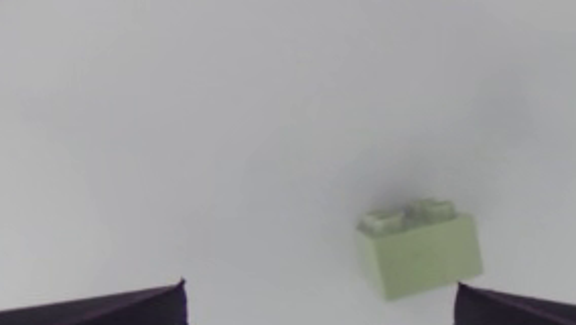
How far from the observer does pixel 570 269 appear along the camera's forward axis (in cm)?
15.7

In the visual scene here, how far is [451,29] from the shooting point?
159 mm

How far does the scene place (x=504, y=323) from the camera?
7.6 cm

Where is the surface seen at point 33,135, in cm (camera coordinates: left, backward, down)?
(9.6, -15.5, -1.1)

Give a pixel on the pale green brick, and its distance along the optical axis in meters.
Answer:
[418, 248], 0.126 meters

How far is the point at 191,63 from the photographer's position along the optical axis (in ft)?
0.514

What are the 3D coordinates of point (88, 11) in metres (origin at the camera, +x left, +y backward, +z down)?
(0.076, -0.157, -0.057)

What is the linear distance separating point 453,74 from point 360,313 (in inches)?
3.65

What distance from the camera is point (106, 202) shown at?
0.508ft

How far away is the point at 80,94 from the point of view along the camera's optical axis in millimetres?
156

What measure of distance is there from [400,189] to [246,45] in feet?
0.241

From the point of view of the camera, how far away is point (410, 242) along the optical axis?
0.126 meters

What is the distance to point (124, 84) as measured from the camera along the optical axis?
6.15 inches

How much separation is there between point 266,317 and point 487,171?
0.313 ft

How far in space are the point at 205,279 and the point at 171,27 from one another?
89 mm
